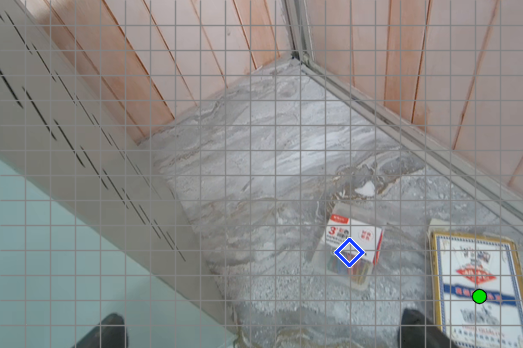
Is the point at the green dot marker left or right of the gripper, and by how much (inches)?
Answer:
7 in right
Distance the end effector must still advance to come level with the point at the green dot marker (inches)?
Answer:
3 in
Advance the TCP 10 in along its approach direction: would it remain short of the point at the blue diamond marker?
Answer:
no
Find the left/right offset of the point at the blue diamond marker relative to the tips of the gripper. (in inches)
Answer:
3 in right
